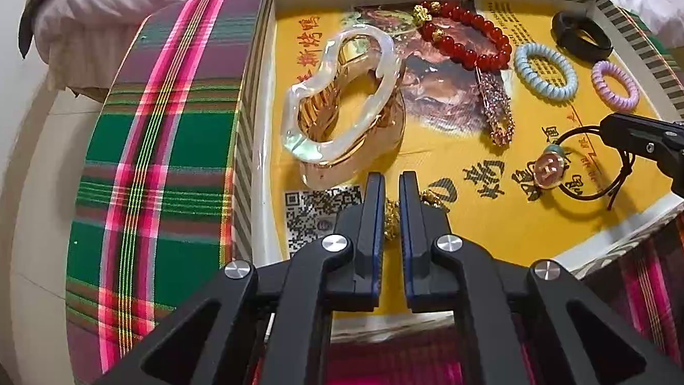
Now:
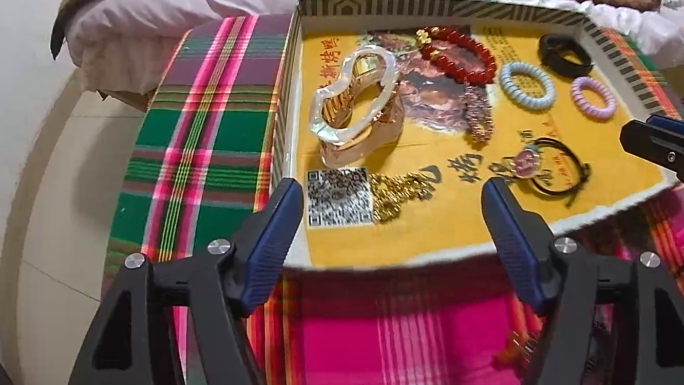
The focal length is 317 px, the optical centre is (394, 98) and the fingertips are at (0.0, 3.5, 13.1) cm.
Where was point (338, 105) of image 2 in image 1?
[321, 103]
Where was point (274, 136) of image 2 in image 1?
[238, 151]
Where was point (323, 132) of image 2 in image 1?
[300, 149]
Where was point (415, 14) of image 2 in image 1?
out of view
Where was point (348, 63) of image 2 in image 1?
[333, 48]
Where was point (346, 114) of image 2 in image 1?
[331, 114]
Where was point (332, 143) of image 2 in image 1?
[314, 162]
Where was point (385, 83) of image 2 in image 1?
[383, 75]
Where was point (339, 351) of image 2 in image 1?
out of view
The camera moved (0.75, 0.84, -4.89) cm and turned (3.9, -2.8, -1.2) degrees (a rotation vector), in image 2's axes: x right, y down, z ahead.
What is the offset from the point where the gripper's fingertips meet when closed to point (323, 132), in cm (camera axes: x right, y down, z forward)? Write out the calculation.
In image 1: (300, 149)
Lens distortion: small
With the camera's turn undone = (300, 149) rotated by (-3.9, 2.8, 1.2) degrees = (314, 169)
Disparity in y = 169 - 132 = 37 px
Pixels from centre = 169 - 98 = 71 px
Depth = (focal length * move down - pixels from centre * move ahead) / disparity = (317 * 0.84 - 71 * (-4.89)) / 37 = (266.28 - (-347.19)) / 37 = 613.47 / 37 = 16.6 cm
Right of the camera = (x - centre x) * depth / focal length = (323 - 394) * 16.6 / 317 = -3.7 cm
Down from the camera = (y - centre y) * depth / focal length = (132 - 98) * 16.6 / 317 = 1.8 cm
From the fingertips = (right, down, depth) - fingertips = (-3.7, 1.8, 16.6) - (0.0, 3.5, 13.1) = (-3.7, -1.7, 3.5) cm
Between the fingers? no
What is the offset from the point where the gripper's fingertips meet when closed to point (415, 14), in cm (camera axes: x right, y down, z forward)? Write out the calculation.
In image 1: out of view, so can't triangulate
Depth: about 29.9 cm
Right of the camera: about 2.0 cm
Down from the camera: about -8.2 cm
From the fingertips = (right, down, depth) - fingertips = (2.0, -8.2, 29.9) - (0.0, 3.5, 13.1) = (2.0, -11.7, 16.8) cm
Between the fingers? no
